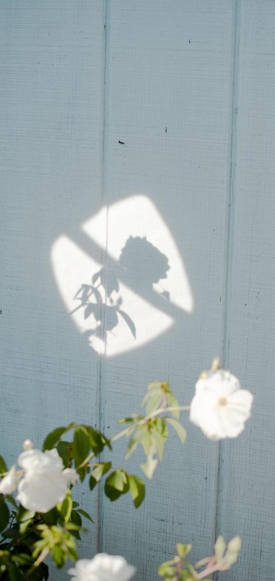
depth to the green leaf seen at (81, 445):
114 cm
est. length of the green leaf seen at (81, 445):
5 cm
